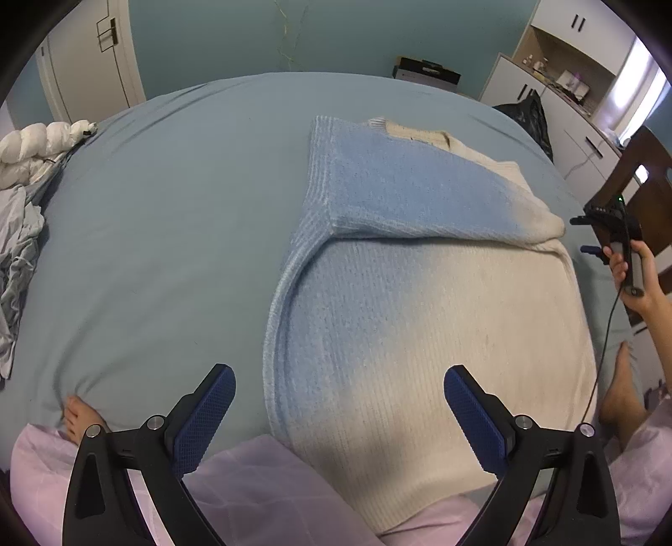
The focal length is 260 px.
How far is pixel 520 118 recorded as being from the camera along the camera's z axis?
34.22 inches

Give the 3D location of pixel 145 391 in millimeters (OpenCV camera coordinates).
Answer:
(-218, 115, 213)

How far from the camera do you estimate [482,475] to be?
202mm

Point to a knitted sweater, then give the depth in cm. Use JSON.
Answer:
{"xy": [420, 319], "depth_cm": 27.8}

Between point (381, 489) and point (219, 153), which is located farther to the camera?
point (219, 153)

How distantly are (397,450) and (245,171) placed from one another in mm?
412

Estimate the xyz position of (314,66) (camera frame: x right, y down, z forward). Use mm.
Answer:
(-144, -1274, 1076)

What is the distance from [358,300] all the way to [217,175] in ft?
0.931

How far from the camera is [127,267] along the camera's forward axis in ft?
0.875

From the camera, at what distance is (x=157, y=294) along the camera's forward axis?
10.24 inches

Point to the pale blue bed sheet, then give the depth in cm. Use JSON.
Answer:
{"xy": [160, 235], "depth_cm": 28.6}

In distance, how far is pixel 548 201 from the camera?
460mm

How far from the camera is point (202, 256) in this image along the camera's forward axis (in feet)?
0.931

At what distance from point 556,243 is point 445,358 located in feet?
1.177

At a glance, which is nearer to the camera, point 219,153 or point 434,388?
point 434,388

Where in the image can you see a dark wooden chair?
(644, 189)

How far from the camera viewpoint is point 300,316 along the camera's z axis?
263 millimetres

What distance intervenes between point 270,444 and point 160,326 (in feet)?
0.592

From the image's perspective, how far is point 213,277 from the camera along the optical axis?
276 millimetres

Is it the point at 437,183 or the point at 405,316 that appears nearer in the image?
the point at 405,316
